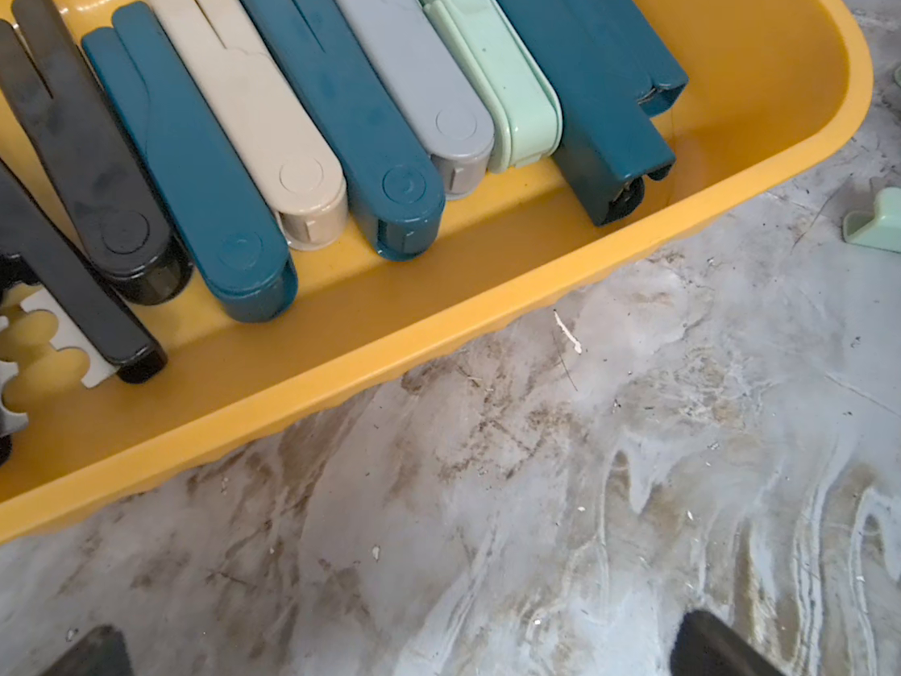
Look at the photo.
Operator: wrist view, how much up or down to line the jaws with the yellow storage box at (799, 117)?
1. 0.068 m up
2. 0.068 m down
Robot: 1
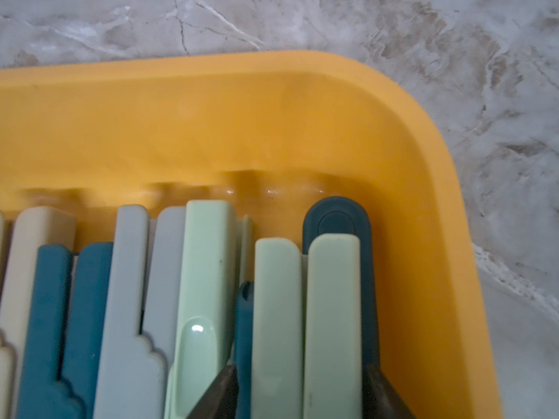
Operator: wrist view, how much up or down to line the jaws with the mint pliers at (333, 303)?
1. 0.031 m up
2. 0.031 m down
Robot: 1
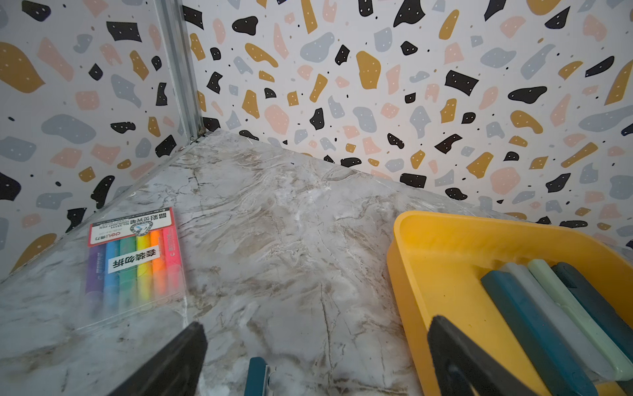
Operator: wrist view, how much up or down to line the jaws with the loose teal pliers at (257, 376)?
1. 0.127 m up
2. 0.127 m down
Robot: 2
